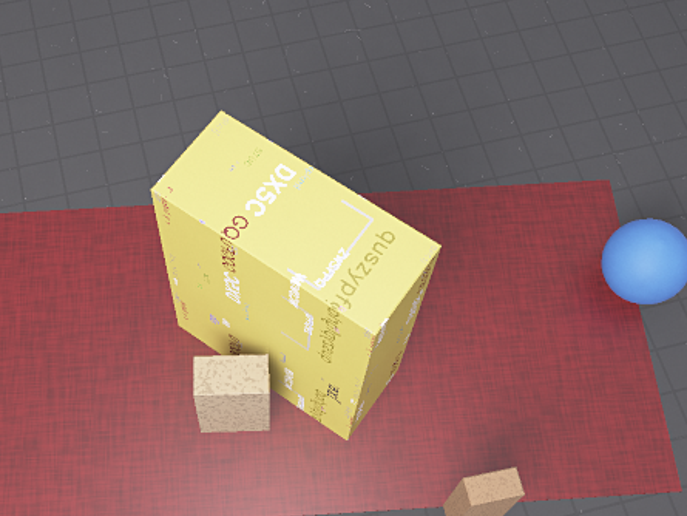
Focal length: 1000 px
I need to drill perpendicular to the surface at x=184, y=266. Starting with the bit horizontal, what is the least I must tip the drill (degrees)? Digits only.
0

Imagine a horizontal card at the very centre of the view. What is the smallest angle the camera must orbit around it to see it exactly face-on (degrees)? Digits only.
27

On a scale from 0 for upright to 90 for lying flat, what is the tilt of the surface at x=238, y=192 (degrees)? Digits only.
90

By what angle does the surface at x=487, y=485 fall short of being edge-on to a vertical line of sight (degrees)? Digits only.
90

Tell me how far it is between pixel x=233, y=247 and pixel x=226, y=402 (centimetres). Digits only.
12

